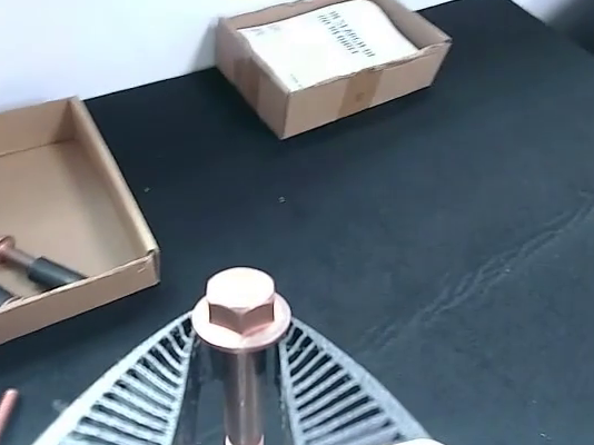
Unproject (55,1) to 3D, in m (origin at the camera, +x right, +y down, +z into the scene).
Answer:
(-0.235, -0.214, 0.492)

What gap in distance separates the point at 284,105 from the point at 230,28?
129mm

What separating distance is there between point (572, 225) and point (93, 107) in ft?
1.814

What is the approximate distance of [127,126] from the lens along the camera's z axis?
0.577 meters

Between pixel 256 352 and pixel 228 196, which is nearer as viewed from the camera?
pixel 256 352

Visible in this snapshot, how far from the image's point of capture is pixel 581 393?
1.322ft

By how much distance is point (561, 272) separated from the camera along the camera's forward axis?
0.491 metres

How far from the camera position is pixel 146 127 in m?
0.579

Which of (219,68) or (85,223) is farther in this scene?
(219,68)

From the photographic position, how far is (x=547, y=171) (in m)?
0.597

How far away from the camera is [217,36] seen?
0.626 metres

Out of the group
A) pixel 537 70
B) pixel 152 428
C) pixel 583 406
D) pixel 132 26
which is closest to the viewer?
pixel 152 428

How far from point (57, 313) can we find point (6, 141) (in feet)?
0.697

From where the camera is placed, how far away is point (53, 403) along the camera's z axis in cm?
35.5

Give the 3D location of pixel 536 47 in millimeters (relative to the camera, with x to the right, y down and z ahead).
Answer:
(383, -279, 817)

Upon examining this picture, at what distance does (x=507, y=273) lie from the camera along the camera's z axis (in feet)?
1.590

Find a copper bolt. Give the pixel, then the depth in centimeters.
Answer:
(237, 384), 12.5 centimeters

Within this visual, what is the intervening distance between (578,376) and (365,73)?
0.377 m
